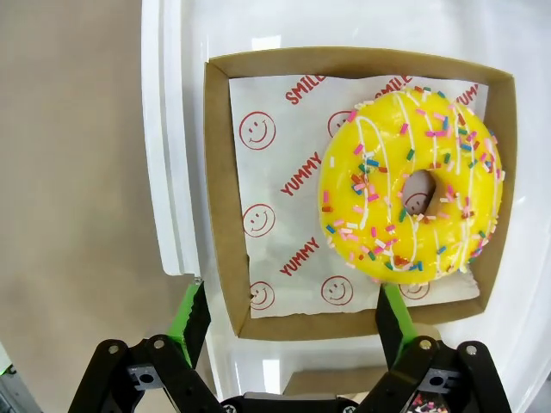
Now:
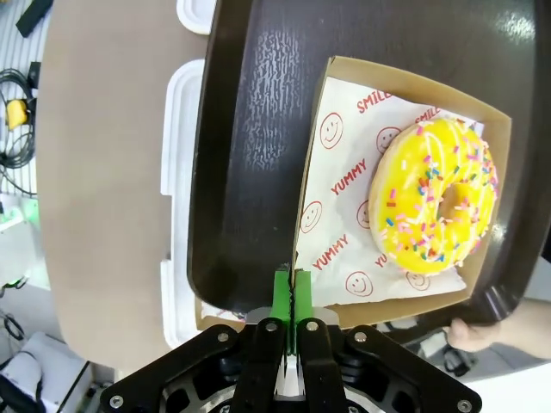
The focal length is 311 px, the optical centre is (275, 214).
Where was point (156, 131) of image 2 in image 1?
[132, 117]
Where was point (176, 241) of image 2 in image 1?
[221, 364]
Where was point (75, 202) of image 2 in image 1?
[19, 287]
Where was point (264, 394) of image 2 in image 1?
on the gripper
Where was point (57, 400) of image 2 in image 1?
out of view
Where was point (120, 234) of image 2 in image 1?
hidden
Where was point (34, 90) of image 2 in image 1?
out of view
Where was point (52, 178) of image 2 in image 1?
out of view
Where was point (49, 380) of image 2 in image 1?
out of view
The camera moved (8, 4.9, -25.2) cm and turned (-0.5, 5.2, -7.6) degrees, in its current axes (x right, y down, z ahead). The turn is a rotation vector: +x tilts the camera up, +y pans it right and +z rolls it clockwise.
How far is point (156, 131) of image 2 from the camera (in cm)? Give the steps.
Match in image 1: (132, 117)
Lens distortion: too large to triangulate
Depth: about 40.0 cm
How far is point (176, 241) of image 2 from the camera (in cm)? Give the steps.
Match in image 1: (221, 364)
Lens distortion: too large to triangulate
Depth: about 42.9 cm
